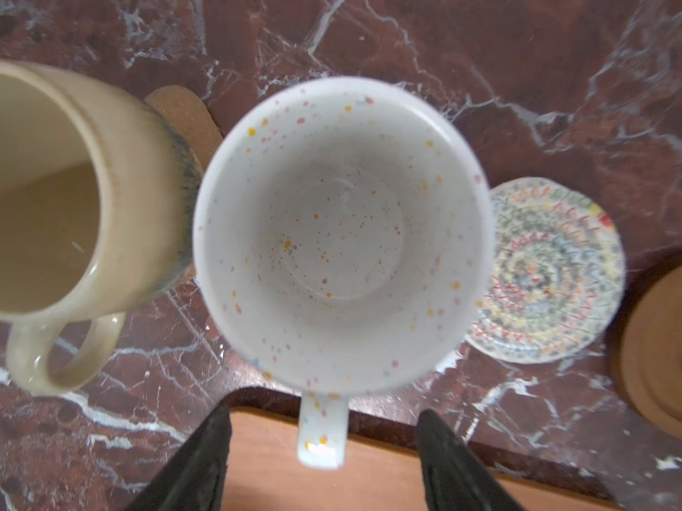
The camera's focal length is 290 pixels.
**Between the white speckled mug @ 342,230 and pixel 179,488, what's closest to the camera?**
Pixel 179,488.

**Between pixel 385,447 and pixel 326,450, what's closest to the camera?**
Pixel 326,450.

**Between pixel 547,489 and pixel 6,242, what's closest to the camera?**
Pixel 6,242.

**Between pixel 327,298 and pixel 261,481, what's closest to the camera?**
Pixel 327,298.

